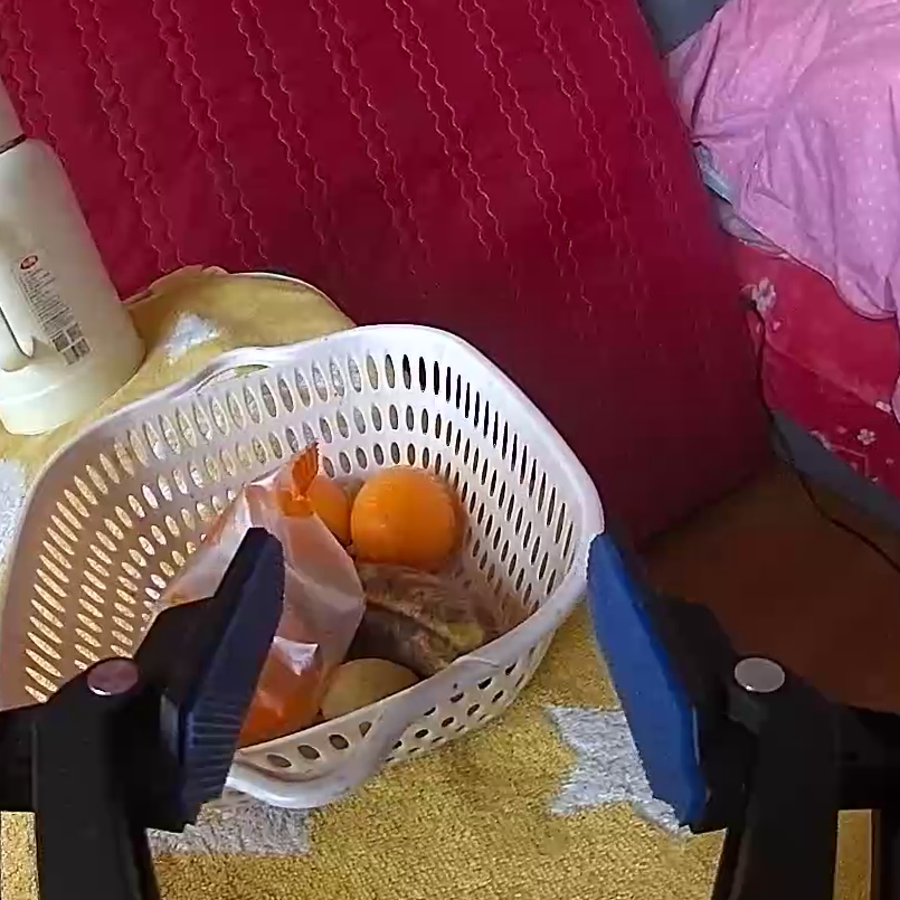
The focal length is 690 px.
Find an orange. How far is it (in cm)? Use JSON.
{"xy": [403, 514], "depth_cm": 23.0}
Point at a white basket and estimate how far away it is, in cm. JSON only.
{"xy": [123, 504], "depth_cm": 24.3}
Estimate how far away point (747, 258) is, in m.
1.095
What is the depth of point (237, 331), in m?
0.461
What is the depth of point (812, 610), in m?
0.874
